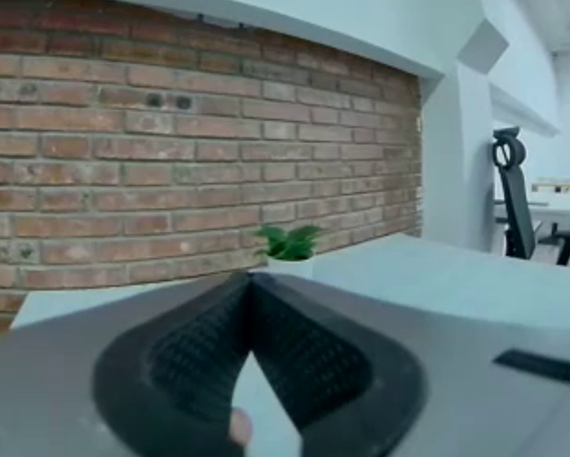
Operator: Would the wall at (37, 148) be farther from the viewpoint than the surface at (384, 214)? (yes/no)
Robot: No
